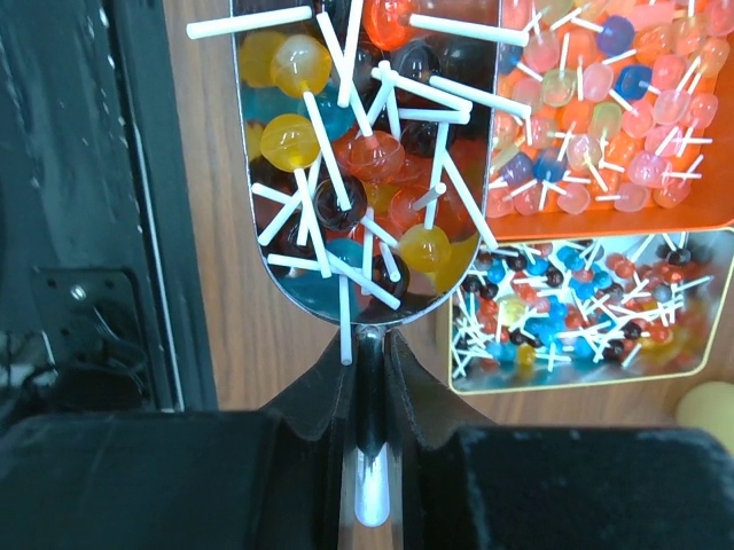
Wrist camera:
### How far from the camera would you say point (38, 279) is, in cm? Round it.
32 cm

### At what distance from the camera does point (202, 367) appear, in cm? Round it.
37 cm

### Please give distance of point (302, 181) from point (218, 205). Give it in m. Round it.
0.22 m

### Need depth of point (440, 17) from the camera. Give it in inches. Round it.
4 in

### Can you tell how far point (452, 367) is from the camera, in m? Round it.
0.35 m

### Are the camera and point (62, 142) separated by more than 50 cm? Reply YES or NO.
NO

